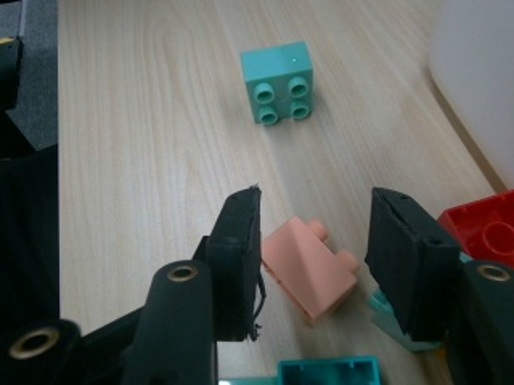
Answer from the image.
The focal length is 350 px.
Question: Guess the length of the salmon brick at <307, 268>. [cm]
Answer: I'd guess 3.2 cm.

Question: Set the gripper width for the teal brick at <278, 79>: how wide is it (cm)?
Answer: 3.0 cm or so.

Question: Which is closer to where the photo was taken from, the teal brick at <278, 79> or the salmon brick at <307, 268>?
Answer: The nearer one is the salmon brick.

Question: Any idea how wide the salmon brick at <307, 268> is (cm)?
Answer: 2.1 cm

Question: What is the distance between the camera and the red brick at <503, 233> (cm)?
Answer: Depth: 12.8 cm.

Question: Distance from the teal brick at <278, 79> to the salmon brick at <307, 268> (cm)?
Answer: Somewhere around 8.8 cm.

